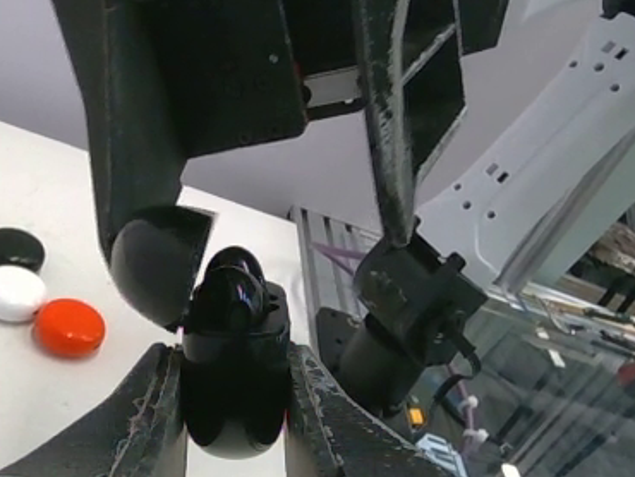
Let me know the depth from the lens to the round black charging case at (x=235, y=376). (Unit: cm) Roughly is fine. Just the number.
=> 12
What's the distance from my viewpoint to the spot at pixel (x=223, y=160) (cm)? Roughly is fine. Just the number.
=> 79
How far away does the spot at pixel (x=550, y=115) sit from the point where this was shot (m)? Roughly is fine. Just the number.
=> 0.47
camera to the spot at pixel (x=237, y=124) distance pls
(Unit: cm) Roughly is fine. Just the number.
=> 21
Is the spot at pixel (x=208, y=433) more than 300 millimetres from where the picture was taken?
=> nope
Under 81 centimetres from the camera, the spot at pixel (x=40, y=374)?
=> yep
